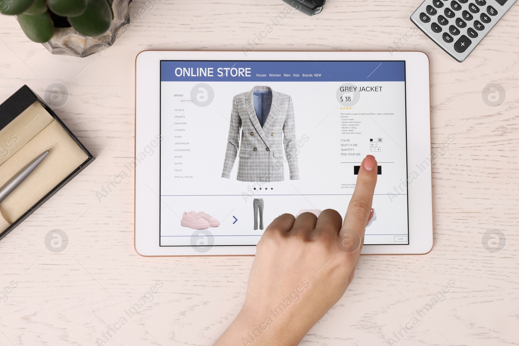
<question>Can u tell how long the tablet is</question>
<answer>approximately 10 in</answer>
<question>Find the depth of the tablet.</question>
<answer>approximately 13 in</answer>
